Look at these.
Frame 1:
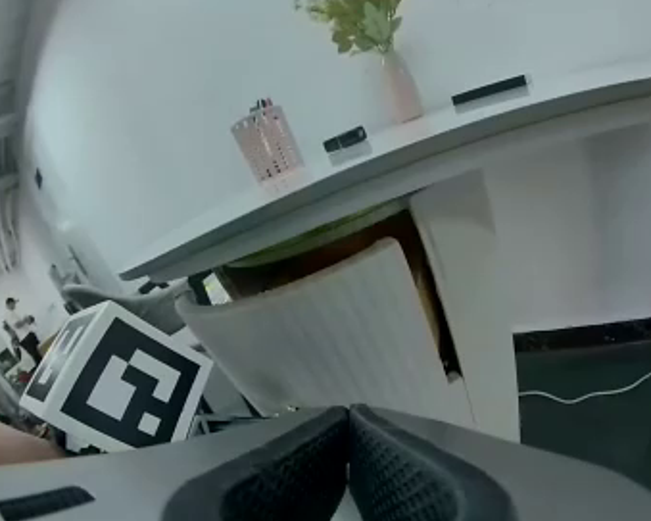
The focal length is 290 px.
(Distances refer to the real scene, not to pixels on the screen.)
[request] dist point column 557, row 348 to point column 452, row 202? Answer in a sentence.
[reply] A string stretched from point column 557, row 348 to point column 452, row 202 would measure 83.6 centimetres.
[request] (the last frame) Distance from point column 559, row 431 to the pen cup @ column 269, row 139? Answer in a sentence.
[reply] As the crow flies, the pen cup @ column 269, row 139 to point column 559, row 431 is 92.5 centimetres.
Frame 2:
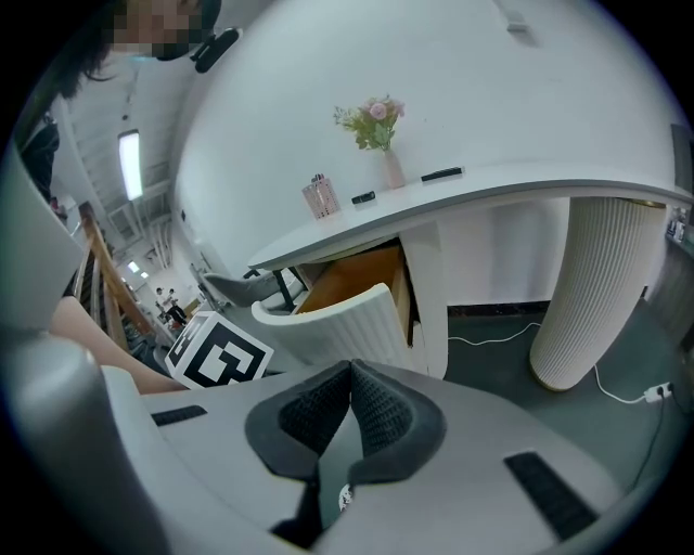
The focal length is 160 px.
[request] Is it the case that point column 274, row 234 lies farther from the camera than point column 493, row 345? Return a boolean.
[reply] true
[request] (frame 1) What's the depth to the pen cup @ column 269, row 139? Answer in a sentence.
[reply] The pen cup @ column 269, row 139 lies at roughly 42.7 centimetres from the camera.
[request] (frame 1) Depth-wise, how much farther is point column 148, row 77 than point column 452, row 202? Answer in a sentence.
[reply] Relative to the camera, point column 148, row 77 is deeper than point column 452, row 202 by 72.8 centimetres.
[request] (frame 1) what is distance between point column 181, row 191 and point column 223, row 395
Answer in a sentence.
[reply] Point column 223, row 395 lies at a distance from point column 181, row 191 of about 103.3 centimetres.
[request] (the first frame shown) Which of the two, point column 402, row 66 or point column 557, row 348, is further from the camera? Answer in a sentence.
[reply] Between point column 402, row 66 and point column 557, row 348, the more distant from the lens is point column 557, row 348.
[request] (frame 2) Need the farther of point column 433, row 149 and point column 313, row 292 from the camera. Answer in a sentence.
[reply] Of point column 433, row 149 and point column 313, row 292, the camera is farther from point column 433, row 149.
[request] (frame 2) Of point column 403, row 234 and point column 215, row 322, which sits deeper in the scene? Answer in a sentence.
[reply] Of point column 403, row 234 and point column 215, row 322, the more remote from the camera is point column 403, row 234.
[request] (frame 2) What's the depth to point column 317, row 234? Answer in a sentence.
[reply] Along the camera's viewing axis, point column 317, row 234 is 23.2 centimetres out.
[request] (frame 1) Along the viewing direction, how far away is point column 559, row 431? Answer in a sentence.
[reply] Seen from the camera, point column 559, row 431 lies at a depth of 54.4 centimetres.
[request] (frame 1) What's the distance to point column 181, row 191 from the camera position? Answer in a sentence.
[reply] Point column 181, row 191 is at a depth of 121.5 centimetres.
